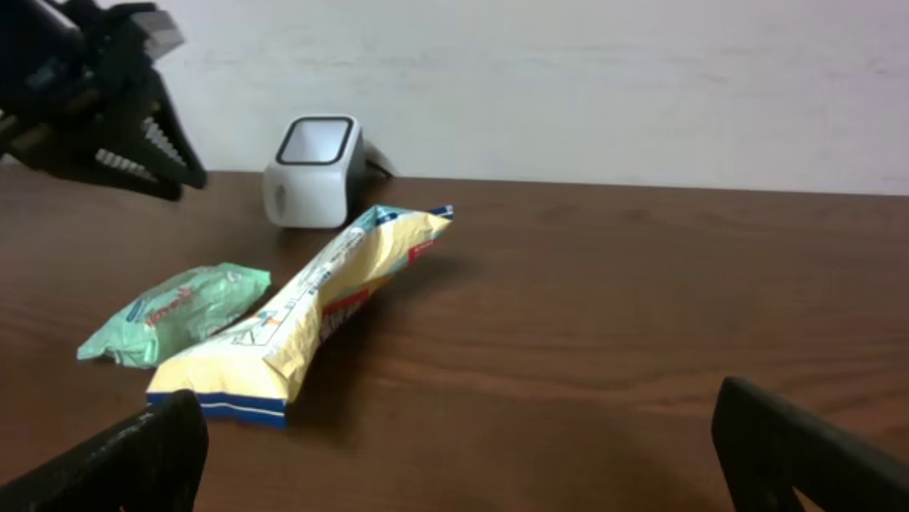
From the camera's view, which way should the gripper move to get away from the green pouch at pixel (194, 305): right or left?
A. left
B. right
B
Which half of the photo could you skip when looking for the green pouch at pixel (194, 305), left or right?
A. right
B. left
A
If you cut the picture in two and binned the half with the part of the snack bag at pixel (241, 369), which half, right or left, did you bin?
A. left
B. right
A
